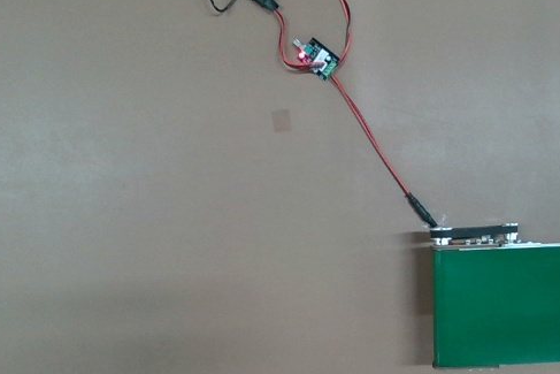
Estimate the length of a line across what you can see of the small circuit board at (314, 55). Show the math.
Physical size ≈ 6.7 cm
Edge pixels: (295, 39), (333, 71)
Apparent size = √((333 − 295)² + (71 − 39)²) = 50 px
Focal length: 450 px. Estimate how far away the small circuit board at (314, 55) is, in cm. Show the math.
Depth = focal length × physical size / apparent size = 450 × 6.7 / 50 = 60.3 cm
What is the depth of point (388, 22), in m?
0.60
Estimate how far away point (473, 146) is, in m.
0.61
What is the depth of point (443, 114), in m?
0.61
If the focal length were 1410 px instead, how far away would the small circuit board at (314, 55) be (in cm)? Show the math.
Depth = focal length × physical size / apparent size = 1410 × 6.7 / 50 = 188.9 cm
